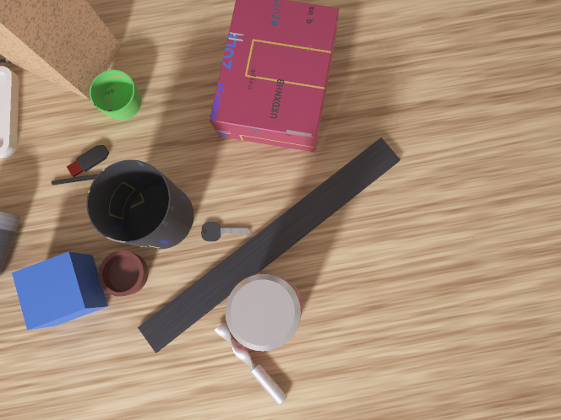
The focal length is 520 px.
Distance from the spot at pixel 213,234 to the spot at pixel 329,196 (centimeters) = 11.8
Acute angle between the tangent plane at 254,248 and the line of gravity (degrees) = 90
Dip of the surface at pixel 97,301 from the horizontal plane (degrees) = 90
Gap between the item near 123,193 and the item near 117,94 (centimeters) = 7.3
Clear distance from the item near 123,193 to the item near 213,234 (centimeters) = 1.0
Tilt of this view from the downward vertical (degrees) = 9
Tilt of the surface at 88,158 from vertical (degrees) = 90
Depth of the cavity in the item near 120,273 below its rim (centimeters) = 1.4
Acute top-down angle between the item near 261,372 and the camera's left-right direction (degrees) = 48
